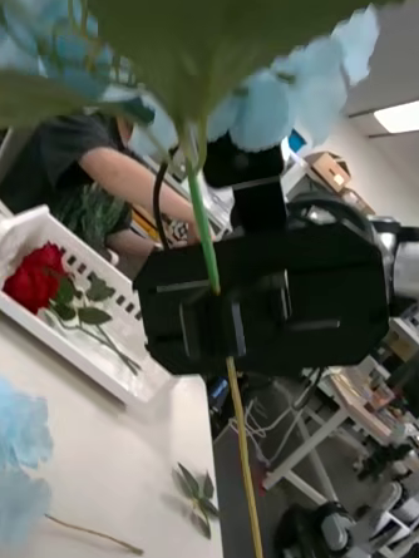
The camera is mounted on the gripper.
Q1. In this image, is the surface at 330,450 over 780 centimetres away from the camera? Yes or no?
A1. no

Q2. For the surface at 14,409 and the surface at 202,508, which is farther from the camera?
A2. The more distant is the surface at 202,508.

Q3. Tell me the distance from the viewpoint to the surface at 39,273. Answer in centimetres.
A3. 77.1 centimetres.

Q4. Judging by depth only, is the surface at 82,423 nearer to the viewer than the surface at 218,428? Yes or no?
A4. yes

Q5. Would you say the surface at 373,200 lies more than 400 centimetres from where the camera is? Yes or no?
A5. yes

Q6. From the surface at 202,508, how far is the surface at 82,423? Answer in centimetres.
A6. About 22.6 centimetres, straight-line.

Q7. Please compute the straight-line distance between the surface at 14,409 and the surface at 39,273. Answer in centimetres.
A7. roughly 39.5 centimetres

